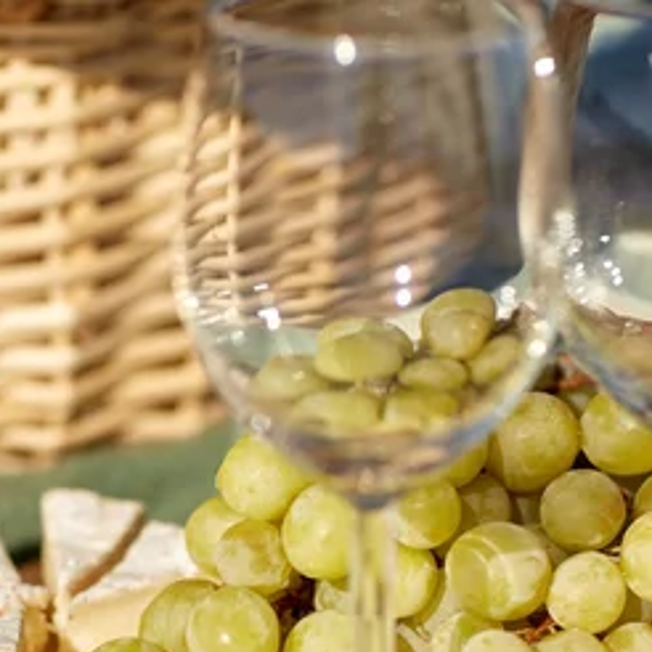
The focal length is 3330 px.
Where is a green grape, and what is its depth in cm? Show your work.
Position in the image: (499, 571)
Edges: (443, 565), (552, 576)
Size in pixels = √((552 − 443)² + (576 − 565)²) = 110 px
Actual size ≈ 2.5 cm
Distance from the camera = focal length × actual size / size in pixels = 3330 × 2.5 / 110 = 75.7 cm
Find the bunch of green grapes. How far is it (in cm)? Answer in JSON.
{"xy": [467, 579], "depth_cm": 76.3}
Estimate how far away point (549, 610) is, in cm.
77.0
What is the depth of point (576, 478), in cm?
77.7
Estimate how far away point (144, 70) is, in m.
0.958
